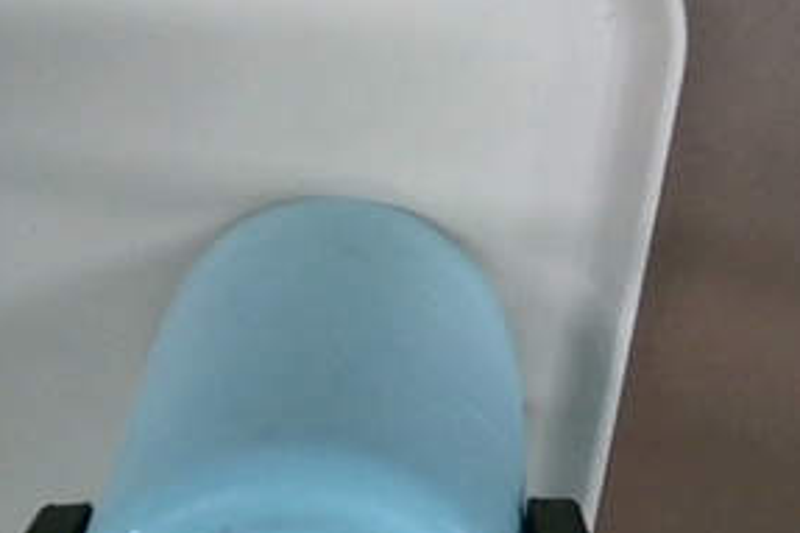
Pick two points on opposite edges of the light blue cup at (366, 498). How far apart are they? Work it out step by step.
Actual size ≈ 5.4 cm
Endpoints: (104, 498), (522, 498)
Size in pixels = 522 − 104 = 418 px
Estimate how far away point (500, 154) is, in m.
0.199
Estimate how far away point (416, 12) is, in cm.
19.5
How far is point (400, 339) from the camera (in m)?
0.158
